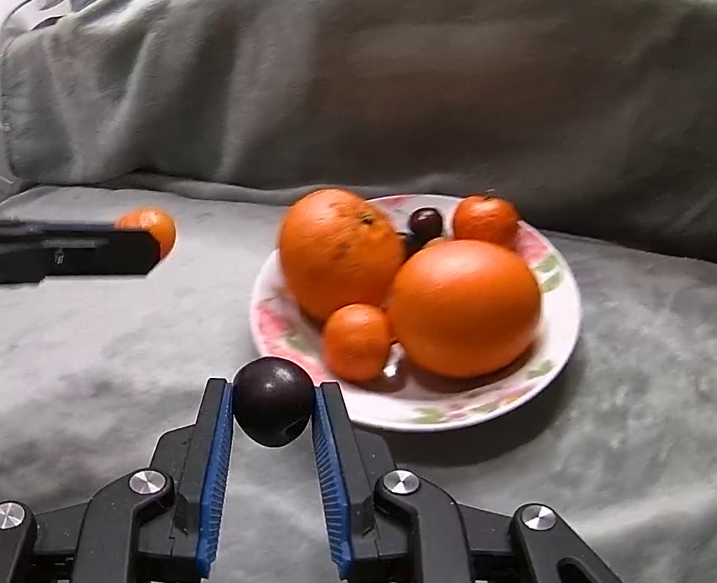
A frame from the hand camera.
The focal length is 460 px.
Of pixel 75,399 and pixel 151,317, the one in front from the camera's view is pixel 75,399.
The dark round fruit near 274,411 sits 11.2 cm from the camera.
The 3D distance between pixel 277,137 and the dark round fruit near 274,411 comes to 28.3 cm.
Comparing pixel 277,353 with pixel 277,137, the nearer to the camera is pixel 277,353.
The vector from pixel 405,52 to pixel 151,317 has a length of 24.5 cm.
